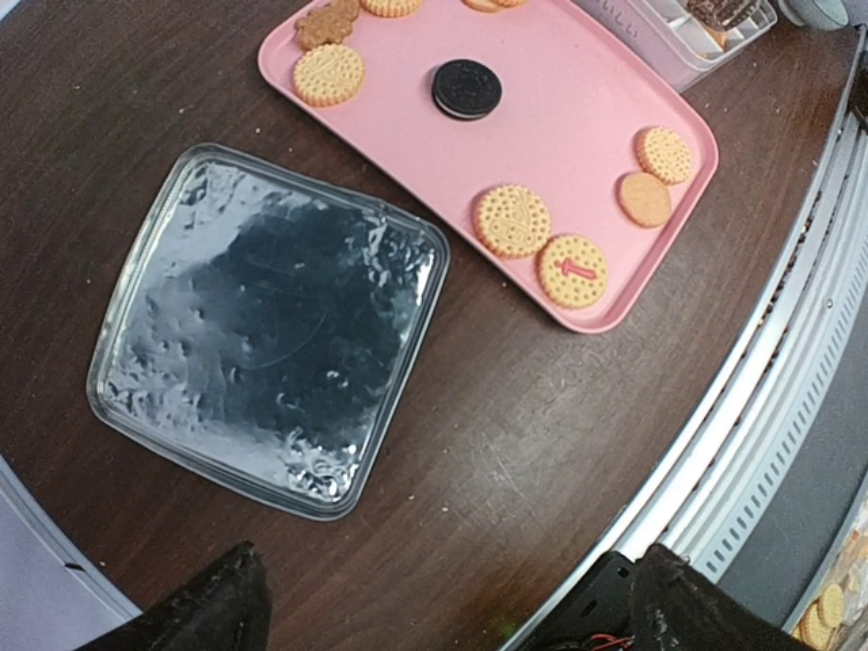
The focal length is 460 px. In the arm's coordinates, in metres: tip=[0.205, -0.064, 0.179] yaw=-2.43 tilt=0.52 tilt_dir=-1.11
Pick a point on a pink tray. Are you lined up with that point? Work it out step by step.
Pink tray: pixel (579, 95)
Going straight down, the gripper lands at: (409, 451)
Error right in the picture ~ 0.121 m
Error up in the picture ~ 0.247 m
Picture right, in the arm's axes = (cos(yaw), sin(yaw)) = (cos(-2.43), sin(-2.43)) = (-0.757, -0.653)
Picture up, in the arm's axes = (-sin(yaw), cos(yaw)) = (0.653, -0.757)
Move = error right * picture right + error up * picture up = 0.121 * (-0.757, -0.653) + 0.247 * (0.653, -0.757) = (0.070, -0.266) m
Goal = tip + move = (0.205, -0.064) + (0.070, -0.266) = (0.275, -0.330) m
Length of the move = sqrt(0.070**2 + (-0.266)**2) = 0.275 m
Lined up (within 0.02 m)? 0.275 >= 0.02, so no
